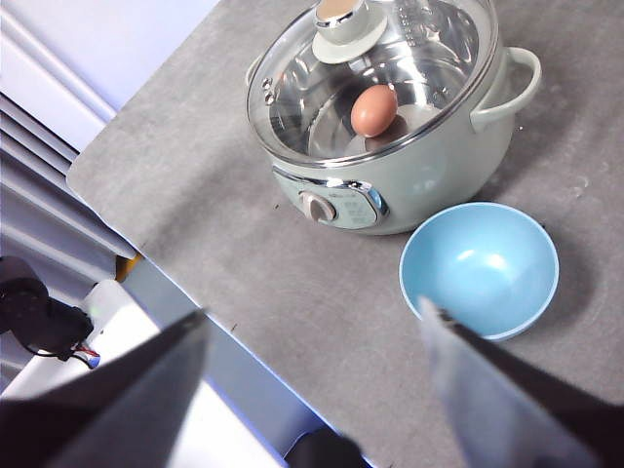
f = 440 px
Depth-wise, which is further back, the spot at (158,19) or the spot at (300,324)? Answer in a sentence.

The spot at (158,19), it's more distant.

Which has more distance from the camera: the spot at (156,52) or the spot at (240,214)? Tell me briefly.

Farther: the spot at (156,52)

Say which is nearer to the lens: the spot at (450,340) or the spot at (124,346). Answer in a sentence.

That's the spot at (450,340).

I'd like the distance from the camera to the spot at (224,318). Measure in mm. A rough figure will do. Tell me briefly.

497 mm, roughly.

